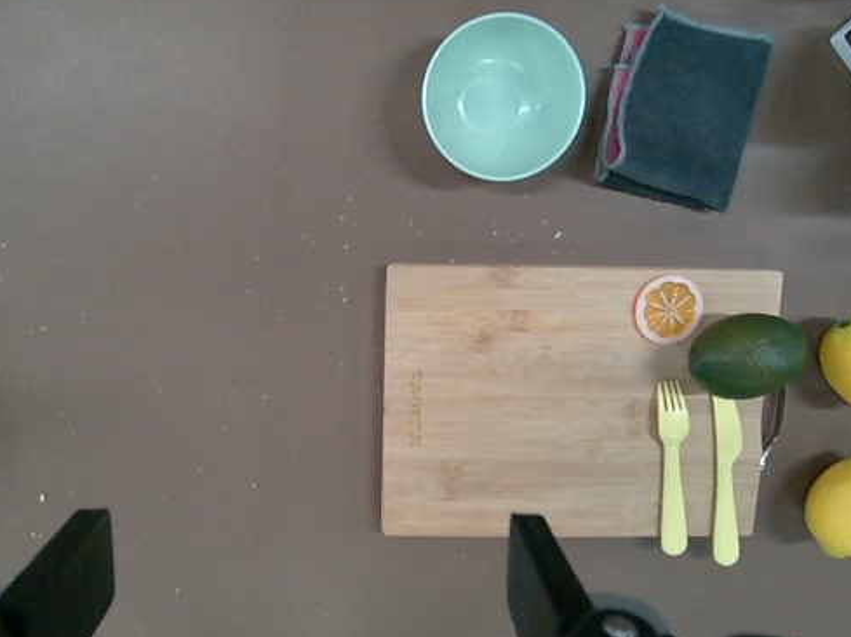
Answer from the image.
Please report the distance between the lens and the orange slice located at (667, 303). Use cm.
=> I'd say 55.0 cm.
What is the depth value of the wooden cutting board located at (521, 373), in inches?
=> Depth: 22.1 in.
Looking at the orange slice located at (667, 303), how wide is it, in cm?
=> I'd put it at 5.6 cm.
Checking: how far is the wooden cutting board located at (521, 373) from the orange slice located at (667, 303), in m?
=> Around 0.132 m.
